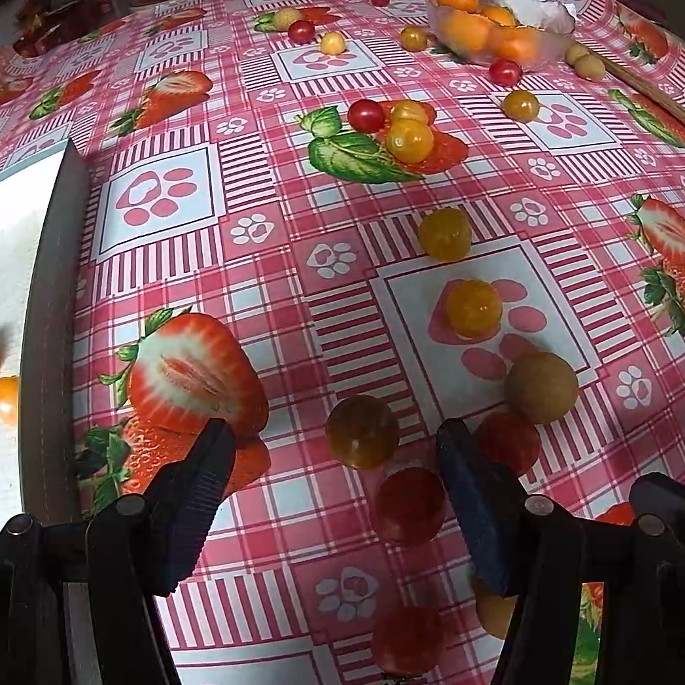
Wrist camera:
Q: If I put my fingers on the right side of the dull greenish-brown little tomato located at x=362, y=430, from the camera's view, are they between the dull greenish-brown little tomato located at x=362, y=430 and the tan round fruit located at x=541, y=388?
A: Yes.
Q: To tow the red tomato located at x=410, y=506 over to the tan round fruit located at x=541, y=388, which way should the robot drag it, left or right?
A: Right.
